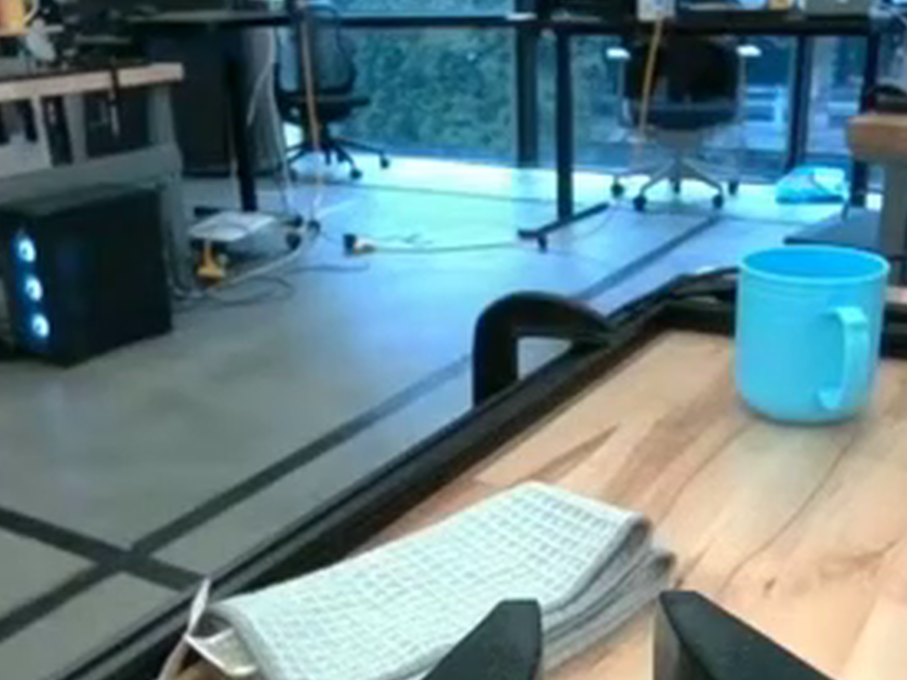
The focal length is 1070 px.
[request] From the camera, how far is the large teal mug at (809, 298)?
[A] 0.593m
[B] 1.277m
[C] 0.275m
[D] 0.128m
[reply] [A]
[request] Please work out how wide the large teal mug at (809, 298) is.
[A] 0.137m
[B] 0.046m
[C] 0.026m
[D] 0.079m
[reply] [D]
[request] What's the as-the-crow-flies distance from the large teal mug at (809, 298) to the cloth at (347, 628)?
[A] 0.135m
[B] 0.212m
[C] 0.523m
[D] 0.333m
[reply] [D]
